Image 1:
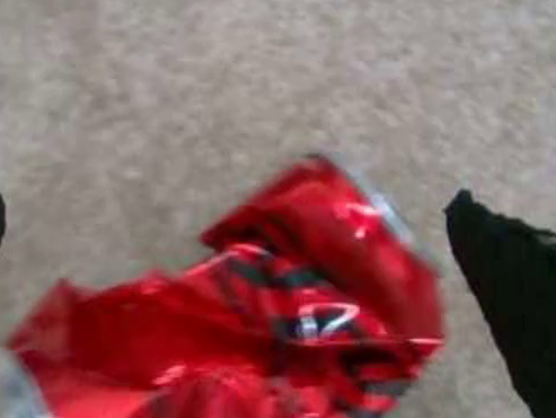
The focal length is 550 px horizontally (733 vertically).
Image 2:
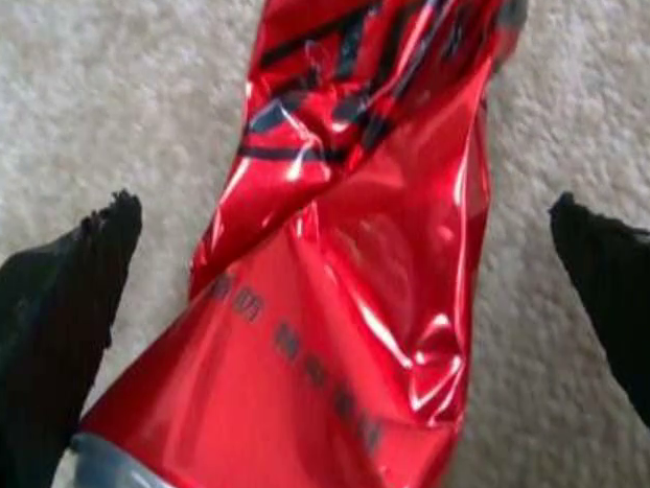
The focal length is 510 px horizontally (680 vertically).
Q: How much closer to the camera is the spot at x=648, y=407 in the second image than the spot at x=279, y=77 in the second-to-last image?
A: 0.145 m
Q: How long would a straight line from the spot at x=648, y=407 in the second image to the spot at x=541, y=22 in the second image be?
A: 0.096 m
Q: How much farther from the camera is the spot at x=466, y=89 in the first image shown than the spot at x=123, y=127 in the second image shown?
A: 0.082 m
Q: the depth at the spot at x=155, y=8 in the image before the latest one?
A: 0.246 m
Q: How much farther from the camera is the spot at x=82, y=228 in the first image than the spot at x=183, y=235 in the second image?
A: 0.056 m
